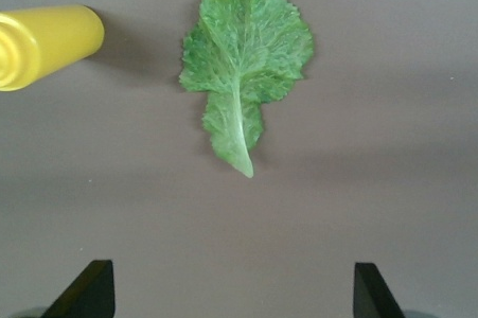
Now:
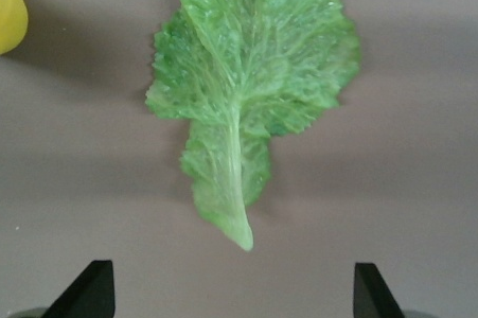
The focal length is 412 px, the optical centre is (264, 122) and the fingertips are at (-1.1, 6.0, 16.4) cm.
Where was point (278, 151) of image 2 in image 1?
[267, 113]
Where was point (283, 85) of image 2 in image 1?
[265, 64]
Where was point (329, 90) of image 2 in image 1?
[295, 67]
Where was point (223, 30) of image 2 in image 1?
[226, 31]
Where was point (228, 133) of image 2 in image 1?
[233, 98]
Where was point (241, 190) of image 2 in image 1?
[243, 135]
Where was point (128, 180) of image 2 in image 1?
[167, 140]
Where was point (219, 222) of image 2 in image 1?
[230, 158]
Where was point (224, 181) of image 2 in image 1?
[232, 130]
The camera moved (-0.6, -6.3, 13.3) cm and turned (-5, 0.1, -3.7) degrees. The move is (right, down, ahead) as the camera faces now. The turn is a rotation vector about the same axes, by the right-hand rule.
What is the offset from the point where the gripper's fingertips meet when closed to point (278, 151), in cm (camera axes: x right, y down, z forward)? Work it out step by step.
Same point in image 1: (267, 113)
Lens distortion: small
Corrected for the turn = (267, 113) rotated by (5, -0.1, 3.7) degrees = (268, 77)
Disparity in y = 77 − 151 = -74 px
Pixels from centre = 77 − 122 = -45 px
Depth = (focal length × move down − pixels from centre × move ahead) / disparity = (412 × (-6.3) − (-45) × 13.3) / (-74) = (-2595.6 − (-598.5)) / (-74) = -1997.1 / (-74) = 27.0 cm
Right of the camera = (x − centre x) × depth / focal length = (278 − 264) × 27.0 / 412 = 0.9 cm
Down from the camera = (y − centre y) × depth / focal length = (151 − 122) × 27.0 / 412 = 1.9 cm
From the fingertips = (right, down, depth) − fingertips = (0.9, 1.9, 27.0) − (-1.1, 6.0, 16.4) = (2.0, -4.1, 10.6) cm
Is that point where the fingertips would close? no
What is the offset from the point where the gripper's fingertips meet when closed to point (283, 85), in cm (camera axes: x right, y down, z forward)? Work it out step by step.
Same point in image 1: (265, 64)
Lens distortion: small
Corrected for the turn = (265, 64) rotated by (5, -0.1, 3.7) degrees = (269, 27)
Disparity in y = 27 − 85 = -58 px
Pixels from centre = 27 − 122 = -95 px
Depth = (focal length × move down − pixels from centre × move ahead) / disparity = (412 × (-6.3) − (-95) × 13.3) / (-58) = (-2595.6 − (-1263.5)) / (-58) = -1332.1 / (-58) = 23.0 cm
Right of the camera = (x − centre x) × depth / focal length = (283 − 264) × 23.0 / 412 = 1.1 cm
Down from the camera = (y − centre y) × depth / focal length = (85 − 122) × 23.0 / 412 = -2.1 cm
From the fingertips = (right, down, depth) − fingertips = (1.1, -2.1, 23.0) − (-1.1, 6.0, 16.4) = (2.2, -8.1, 6.6) cm
Is that point where the fingertips would close? no
